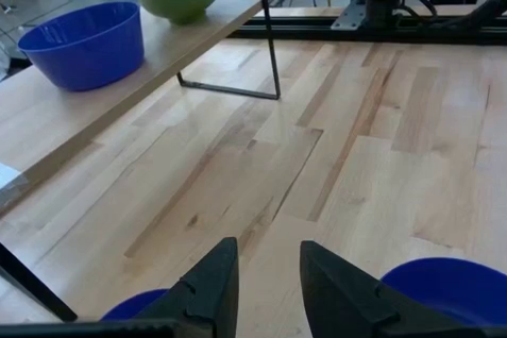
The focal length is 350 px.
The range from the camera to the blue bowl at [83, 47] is 285 millimetres.
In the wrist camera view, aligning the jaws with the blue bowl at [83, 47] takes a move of 143 millimetres left and 75 millimetres up.
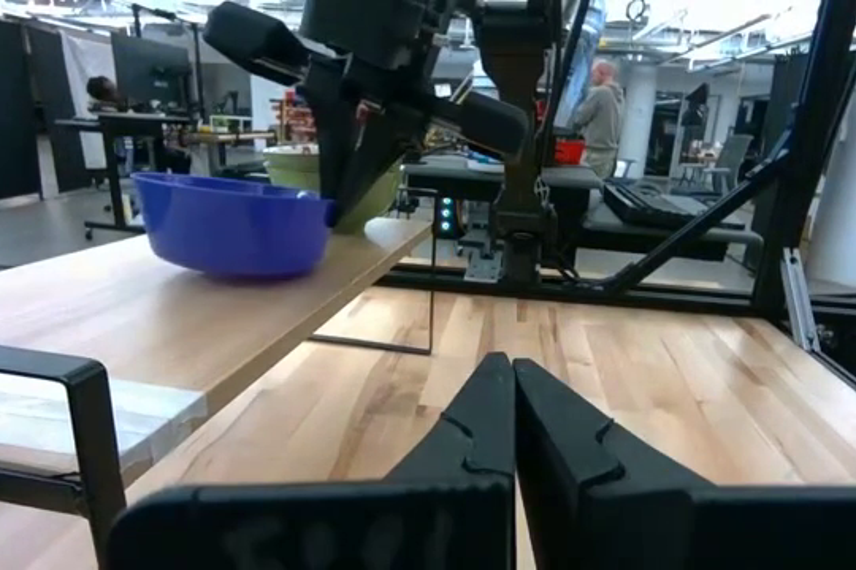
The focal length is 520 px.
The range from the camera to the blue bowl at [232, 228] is 259 millimetres.
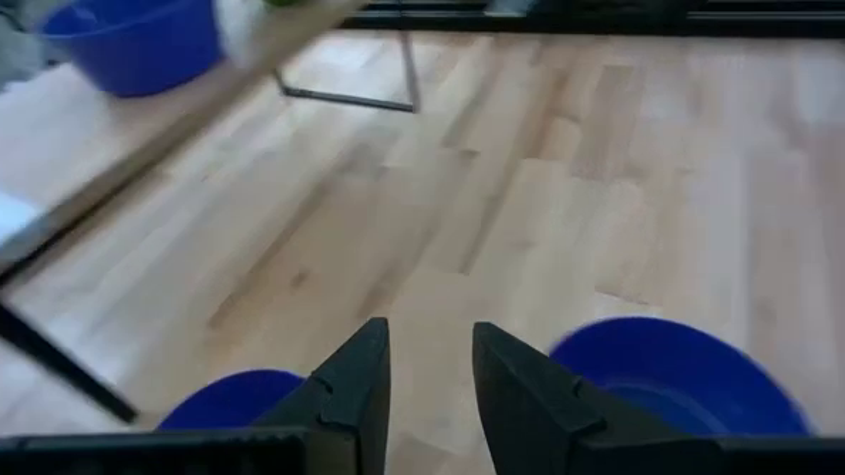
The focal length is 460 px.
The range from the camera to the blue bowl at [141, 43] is 274 millimetres.
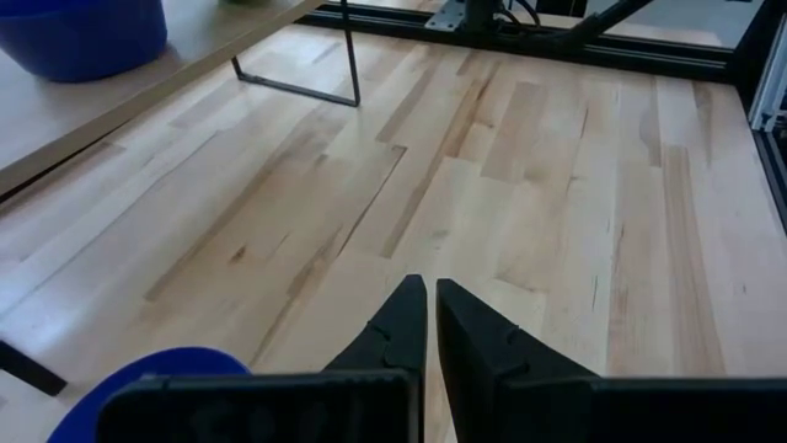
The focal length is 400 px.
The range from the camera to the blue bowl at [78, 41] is 248 millimetres.
